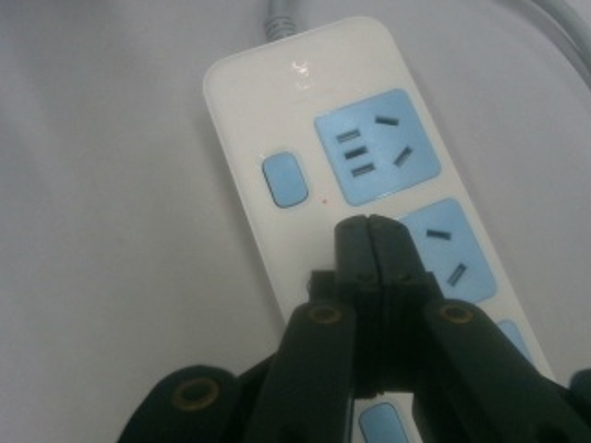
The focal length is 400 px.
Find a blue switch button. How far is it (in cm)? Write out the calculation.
Location: (279, 167)
Opposite edges: (275, 154), (294, 204)
Size in pixels = sqrt((294 - 275)^2 + (204 - 154)^2) = 53 px
Physical size: about 1.8 cm
Depth = focal length * physical size / size in pixels = 400 * 1.8 / 53 = 13.6 cm
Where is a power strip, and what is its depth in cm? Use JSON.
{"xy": [333, 143], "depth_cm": 13.3}
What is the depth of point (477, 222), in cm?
13.0
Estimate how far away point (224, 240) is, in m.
0.154
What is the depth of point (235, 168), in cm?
13.2
